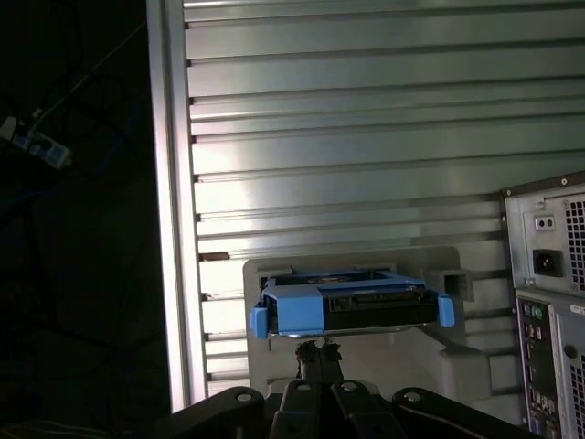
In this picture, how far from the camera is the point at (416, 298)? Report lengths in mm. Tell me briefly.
Along the camera's viewing axis, the point at (416, 298) is 210 mm out.
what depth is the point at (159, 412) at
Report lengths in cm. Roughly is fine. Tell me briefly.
From the viewpoint of this photo, the point at (159, 412) is 116 cm away.
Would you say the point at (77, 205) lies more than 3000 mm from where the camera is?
No.
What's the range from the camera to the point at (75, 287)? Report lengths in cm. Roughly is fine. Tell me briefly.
The estimated depth of the point at (75, 287) from the camera is 115 cm.
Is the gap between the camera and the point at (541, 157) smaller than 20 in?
Yes.
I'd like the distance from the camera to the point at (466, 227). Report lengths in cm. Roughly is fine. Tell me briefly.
In camera coordinates, the point at (466, 227) has a depth of 37 cm.
